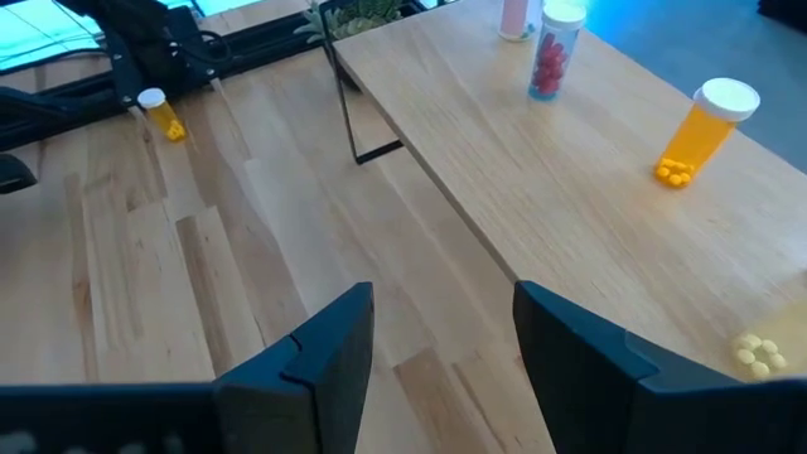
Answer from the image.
The forward offset of the yellow bottle at <726, 98> from the gripper's fingertips along the tool axis is 0.117 meters.
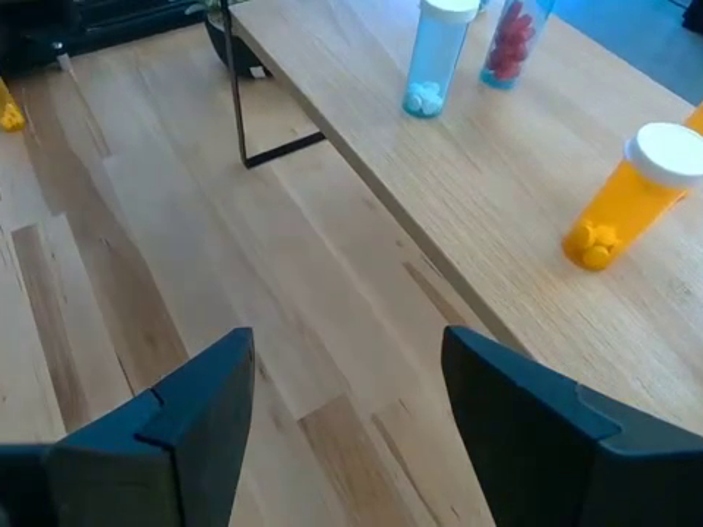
The forward offset of the yellow medicine bottle at <671, 158> from the gripper's fingertips along the tool axis is 0.065 meters.
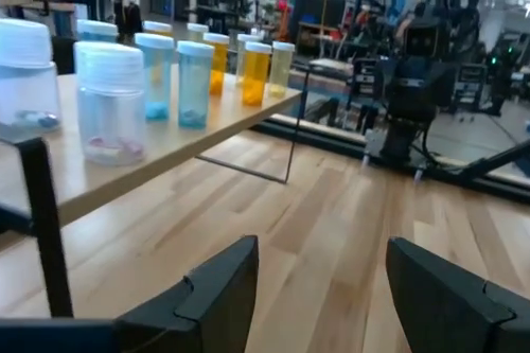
The forward offset of the yellow bottle at <259, 51> from the gripper's fingertips along the tool axis is 0.271 meters.
